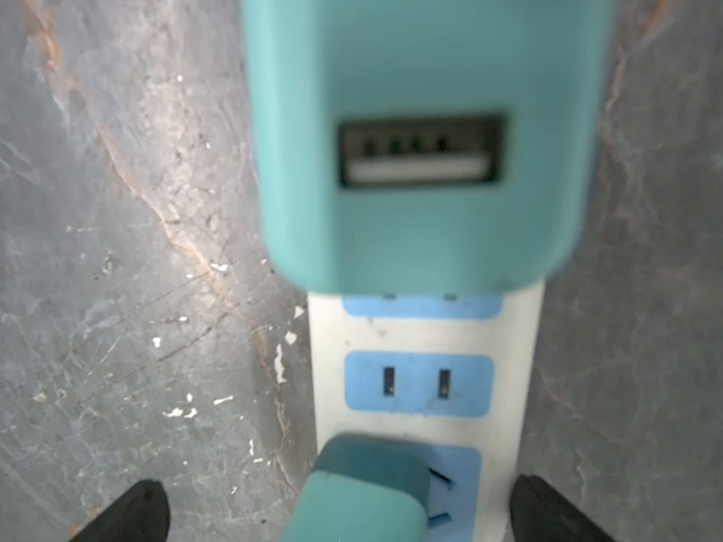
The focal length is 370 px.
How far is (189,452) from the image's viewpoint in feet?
0.432

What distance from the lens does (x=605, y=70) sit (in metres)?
0.096

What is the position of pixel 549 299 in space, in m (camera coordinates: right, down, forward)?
(0.055, 0.008, 0.113)

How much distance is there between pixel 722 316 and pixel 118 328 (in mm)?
185

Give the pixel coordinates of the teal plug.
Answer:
(359,528)

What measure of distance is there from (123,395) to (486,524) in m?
0.122

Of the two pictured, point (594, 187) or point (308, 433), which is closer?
point (594, 187)

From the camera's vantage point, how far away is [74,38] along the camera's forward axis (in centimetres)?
9.3

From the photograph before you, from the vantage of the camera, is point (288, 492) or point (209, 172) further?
point (288, 492)

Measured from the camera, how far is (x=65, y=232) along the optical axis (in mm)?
107

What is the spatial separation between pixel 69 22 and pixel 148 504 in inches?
4.46

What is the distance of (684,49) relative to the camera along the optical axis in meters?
0.095

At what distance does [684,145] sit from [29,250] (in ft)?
0.614

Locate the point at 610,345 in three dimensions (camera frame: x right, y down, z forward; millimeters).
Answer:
(75, 22, 118)

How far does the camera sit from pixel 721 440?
5.02 inches

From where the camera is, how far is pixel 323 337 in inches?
3.32

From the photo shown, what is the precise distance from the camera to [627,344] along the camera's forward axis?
11.7cm

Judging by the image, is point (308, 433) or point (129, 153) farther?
point (308, 433)
